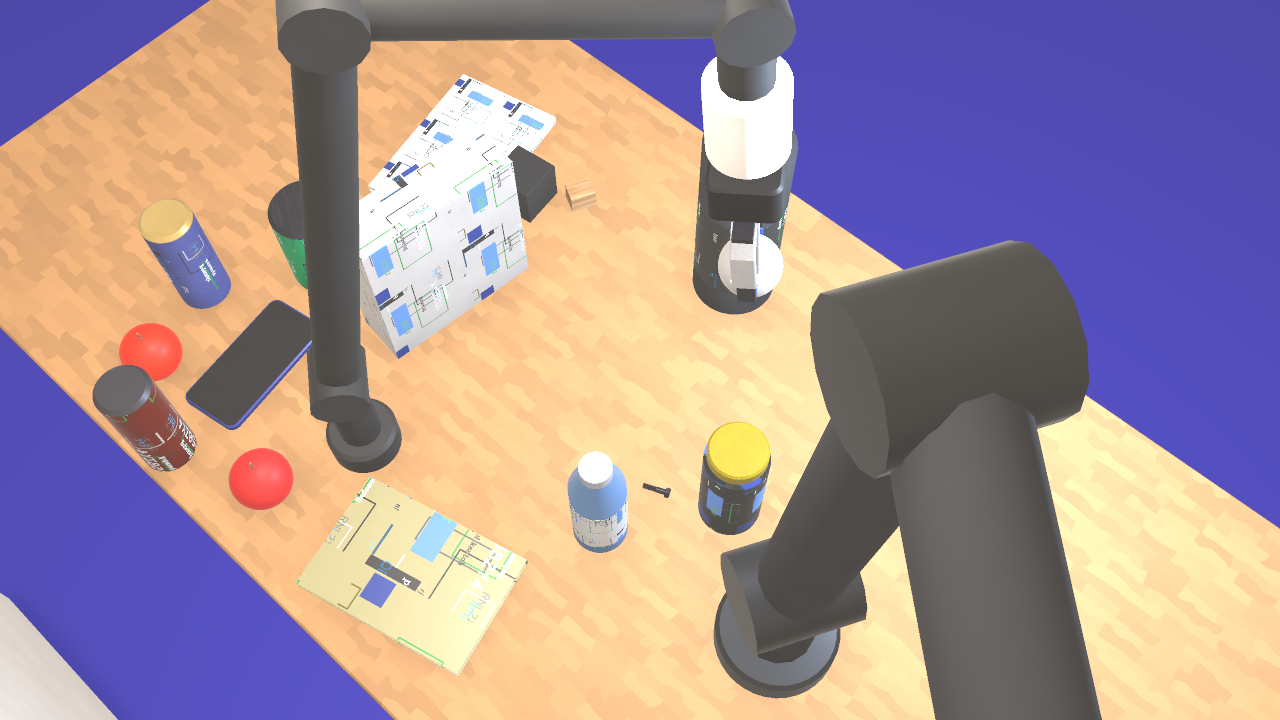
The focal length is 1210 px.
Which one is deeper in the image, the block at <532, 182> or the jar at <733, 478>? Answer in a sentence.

For the jar at <733, 478> versus the block at <532, 182>, the deeper object is the block.

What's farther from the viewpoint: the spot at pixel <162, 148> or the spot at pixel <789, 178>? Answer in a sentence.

Between the spot at pixel <162, 148> and the spot at pixel <789, 178>, the object deeper in the scene is the spot at pixel <162, 148>.

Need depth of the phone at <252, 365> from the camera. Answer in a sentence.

From where the picture was taken, the phone at <252, 365> is about 125.0 centimetres away.

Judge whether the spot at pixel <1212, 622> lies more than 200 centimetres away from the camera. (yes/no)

no

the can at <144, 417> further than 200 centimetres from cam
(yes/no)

no

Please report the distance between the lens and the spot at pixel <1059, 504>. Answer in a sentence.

Seen from the camera, the spot at pixel <1059, 504> lies at a depth of 118.5 centimetres.

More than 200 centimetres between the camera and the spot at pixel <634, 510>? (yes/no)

no

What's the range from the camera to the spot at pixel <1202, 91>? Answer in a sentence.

As far as I can tell, the spot at pixel <1202, 91> is 244.4 centimetres from the camera.

